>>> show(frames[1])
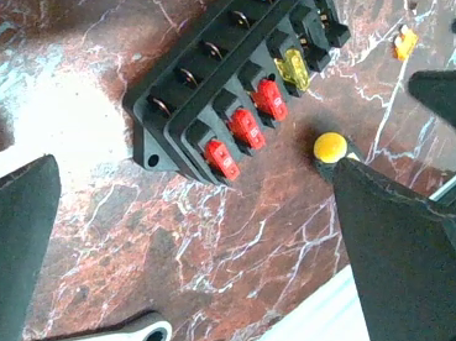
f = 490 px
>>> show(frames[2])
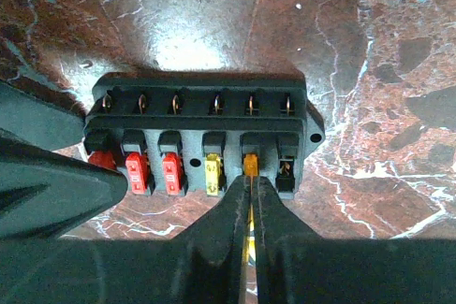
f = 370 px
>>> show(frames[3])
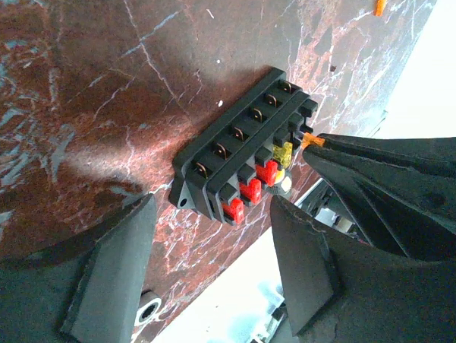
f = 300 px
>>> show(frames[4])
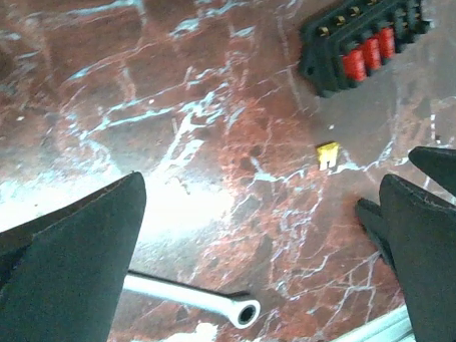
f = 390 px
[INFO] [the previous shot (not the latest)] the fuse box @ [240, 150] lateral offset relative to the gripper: Right: 0.020 meters
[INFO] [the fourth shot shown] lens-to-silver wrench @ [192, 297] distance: 0.244 meters
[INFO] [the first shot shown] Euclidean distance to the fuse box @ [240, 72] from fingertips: 0.045 meters
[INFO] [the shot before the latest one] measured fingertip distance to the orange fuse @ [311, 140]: 0.076 meters
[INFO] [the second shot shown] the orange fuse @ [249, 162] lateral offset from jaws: Right: 0.004 meters
